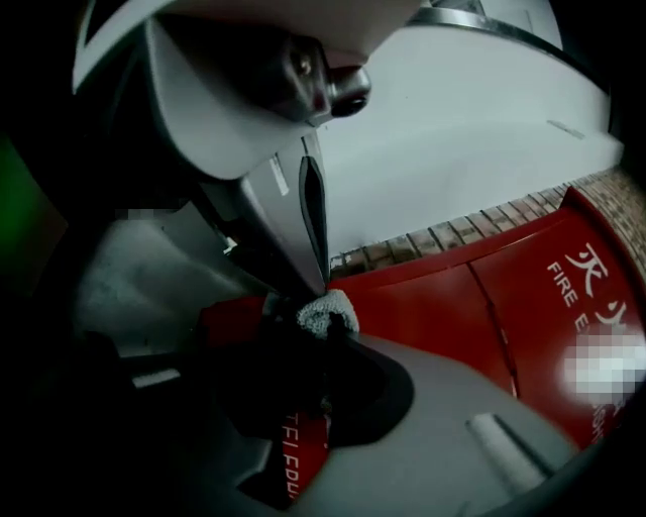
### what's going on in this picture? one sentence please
a dim, wide-angle view shows a gripper's jaws over a small pale fuzzy bit, with a red item with white writing on a light surface and a strip of brick-like pattern behind it.

### From the camera's point of view, is the point at column 421, row 214 or the point at column 272, row 221 farther away?
point at column 421, row 214

### Find the depth of the point at column 394, row 235. Report lengths in cm.
38.7

### What distance separates the point at column 328, row 312 from the camera? Report lengths in cm.
8.2

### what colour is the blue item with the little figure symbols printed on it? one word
red

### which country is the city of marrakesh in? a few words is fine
it's in morocco

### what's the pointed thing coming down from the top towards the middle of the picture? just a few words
a gripper's jaws

